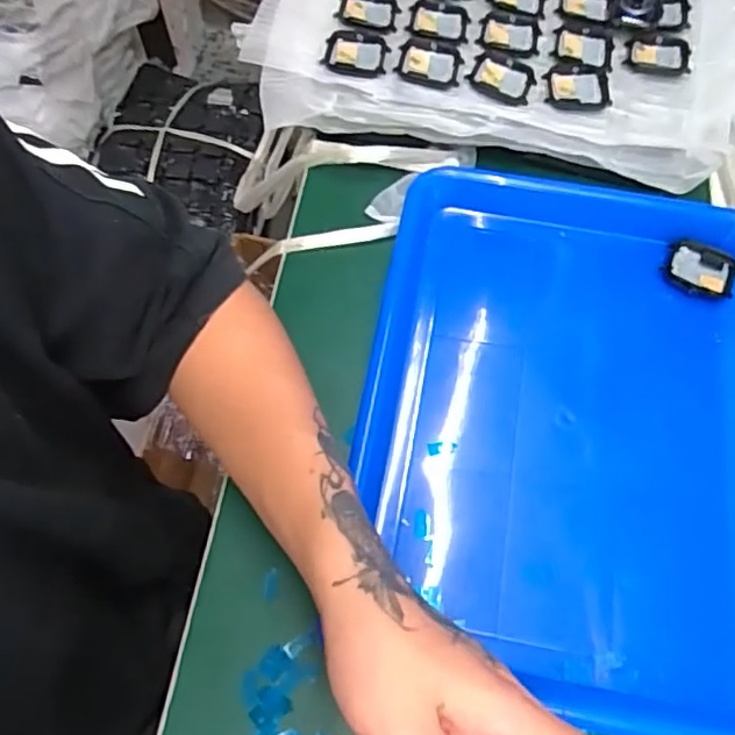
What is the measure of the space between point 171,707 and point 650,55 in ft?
1.781

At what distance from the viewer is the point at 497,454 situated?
1.306 ft

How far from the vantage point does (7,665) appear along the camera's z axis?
0.303 m

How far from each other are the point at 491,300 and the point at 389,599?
0.250m

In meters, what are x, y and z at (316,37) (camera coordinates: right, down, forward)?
(-0.038, -0.248, 0.494)

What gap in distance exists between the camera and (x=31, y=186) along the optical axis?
28.3cm

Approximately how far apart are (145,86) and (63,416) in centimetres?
105.3

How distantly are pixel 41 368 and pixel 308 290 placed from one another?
20.3 cm

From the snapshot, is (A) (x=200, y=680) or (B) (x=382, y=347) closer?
(A) (x=200, y=680)

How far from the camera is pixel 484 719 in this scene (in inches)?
9.69

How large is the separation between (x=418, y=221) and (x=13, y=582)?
0.327 meters

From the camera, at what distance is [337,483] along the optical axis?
30.8 cm

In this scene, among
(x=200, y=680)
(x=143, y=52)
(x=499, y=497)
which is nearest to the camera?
(x=200, y=680)

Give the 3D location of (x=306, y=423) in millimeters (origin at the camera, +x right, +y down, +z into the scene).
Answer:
(-31, 28, 330)

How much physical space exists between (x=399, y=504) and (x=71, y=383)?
19.2 centimetres

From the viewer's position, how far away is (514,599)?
1.199 feet

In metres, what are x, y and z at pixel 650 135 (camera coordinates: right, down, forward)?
(0.199, -0.163, 0.463)

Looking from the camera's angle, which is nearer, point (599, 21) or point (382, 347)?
point (382, 347)

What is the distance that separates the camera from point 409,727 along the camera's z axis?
0.249 metres

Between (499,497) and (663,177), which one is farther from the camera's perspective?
(663,177)

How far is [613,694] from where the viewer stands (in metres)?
0.337

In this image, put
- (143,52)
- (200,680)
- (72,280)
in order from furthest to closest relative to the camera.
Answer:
(143,52) > (200,680) > (72,280)

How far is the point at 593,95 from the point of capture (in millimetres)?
476
